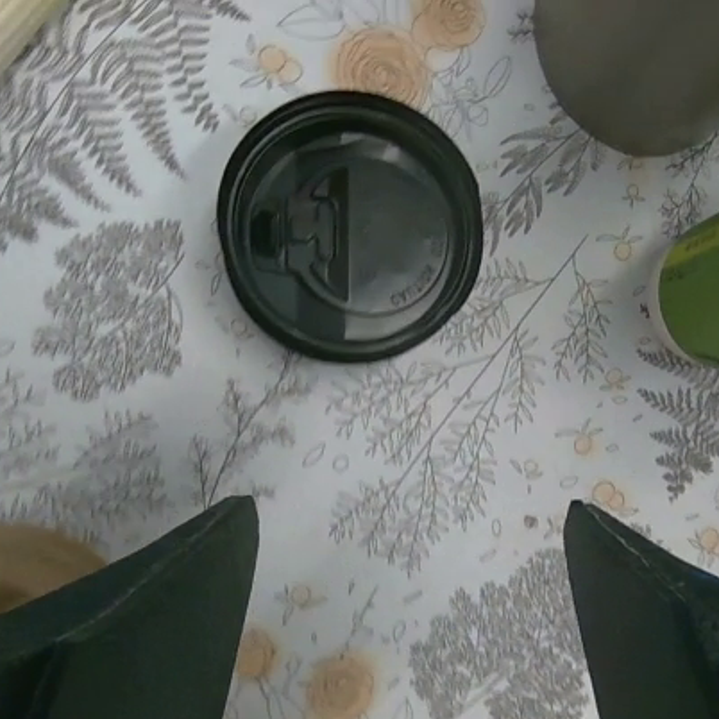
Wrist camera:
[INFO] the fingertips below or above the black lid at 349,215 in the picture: below
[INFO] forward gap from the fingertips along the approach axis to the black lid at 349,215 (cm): 14.0
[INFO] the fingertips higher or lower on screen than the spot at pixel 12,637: higher
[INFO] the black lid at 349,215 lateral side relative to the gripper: left
